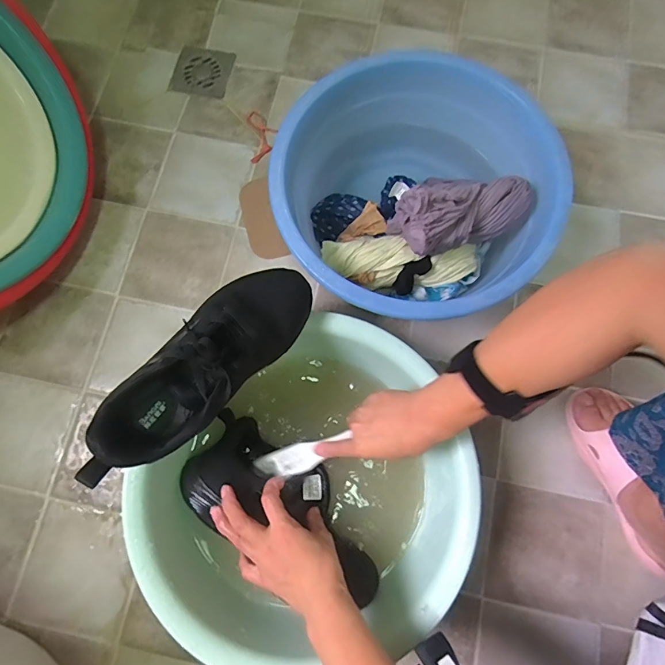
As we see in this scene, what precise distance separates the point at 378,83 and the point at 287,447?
0.502 m

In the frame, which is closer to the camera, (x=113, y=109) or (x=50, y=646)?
(x=50, y=646)

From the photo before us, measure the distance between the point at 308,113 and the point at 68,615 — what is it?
727mm

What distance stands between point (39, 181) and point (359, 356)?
53.5cm

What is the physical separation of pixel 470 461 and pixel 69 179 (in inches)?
26.59

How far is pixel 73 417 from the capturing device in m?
0.624

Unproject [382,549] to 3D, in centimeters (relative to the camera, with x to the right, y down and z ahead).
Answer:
(6.3, 27.3, 53.2)

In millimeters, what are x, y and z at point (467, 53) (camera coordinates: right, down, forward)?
(249, -515, 781)

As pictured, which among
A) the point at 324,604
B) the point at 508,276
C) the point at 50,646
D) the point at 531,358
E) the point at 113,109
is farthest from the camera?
the point at 113,109

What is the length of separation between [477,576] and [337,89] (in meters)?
0.670

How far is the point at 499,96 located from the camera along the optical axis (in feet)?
1.829

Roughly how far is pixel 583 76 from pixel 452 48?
23.5cm

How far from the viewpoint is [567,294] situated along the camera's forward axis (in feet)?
0.956

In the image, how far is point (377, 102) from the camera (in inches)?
23.45

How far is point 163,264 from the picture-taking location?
0.678m

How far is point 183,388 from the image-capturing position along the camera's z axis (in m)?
0.443

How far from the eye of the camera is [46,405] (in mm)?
628

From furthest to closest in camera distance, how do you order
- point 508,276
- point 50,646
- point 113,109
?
point 113,109 > point 50,646 > point 508,276

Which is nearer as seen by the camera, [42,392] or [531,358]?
[531,358]

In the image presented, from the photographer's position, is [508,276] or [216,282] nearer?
[508,276]

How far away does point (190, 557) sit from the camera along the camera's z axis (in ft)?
1.649

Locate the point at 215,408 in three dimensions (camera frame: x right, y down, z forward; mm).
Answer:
(-113, 73, 410)

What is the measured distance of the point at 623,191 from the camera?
718 millimetres
